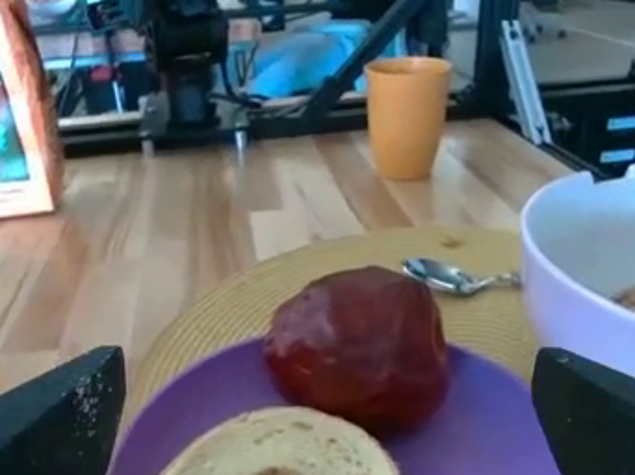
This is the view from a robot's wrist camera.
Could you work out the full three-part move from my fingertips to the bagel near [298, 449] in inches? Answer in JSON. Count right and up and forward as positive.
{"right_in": -0.2, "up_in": -4.0, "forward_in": 4.6}
